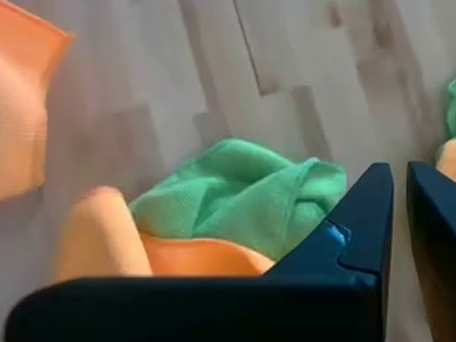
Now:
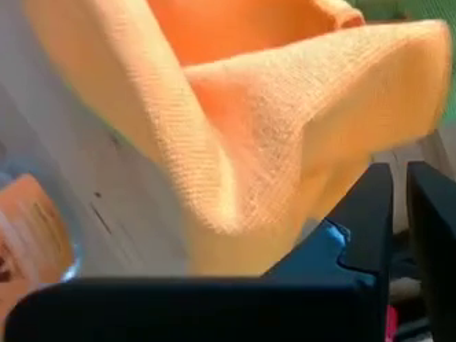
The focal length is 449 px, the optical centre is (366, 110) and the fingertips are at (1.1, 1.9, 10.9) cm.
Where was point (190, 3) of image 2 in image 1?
[172, 261]
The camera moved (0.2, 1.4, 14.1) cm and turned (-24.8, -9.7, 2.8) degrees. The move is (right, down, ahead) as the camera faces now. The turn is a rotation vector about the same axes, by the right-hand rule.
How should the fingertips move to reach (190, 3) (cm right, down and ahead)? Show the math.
In image 1: (172, 261)
Lens distortion: small
Corrected for the turn = (172, 261) rotated by (24.8, 9.7, -2.8) degrees = (267, 65)
Parallax in x = 267 - 190 = 77 px
Pixels from centre = 267 - 366 = -99 px
Depth = (focal length * move right - pixels from centre * move ahead) / parallax = (449 * 0.2 - (-99) * 14.1) / 77 = (89.8 - (-1395.9)) / 77 = 1485.7 / 77 = 19.3 cm
Right of the camera = (x - centre x) * depth / focal length = (190 - 366) * 19.3 / 449 = -7.6 cm
Down from the camera = (y - centre y) * depth / focal length = (3 - 110) * 19.3 / 449 = -4.6 cm
From the fingertips = (right, down, depth) - fingertips = (-7.6, -4.6, 19.3) - (1.1, 1.9, 10.9) = (-8.7, -6.5, 8.4) cm
If I closed now, would that point be between the fingertips? no
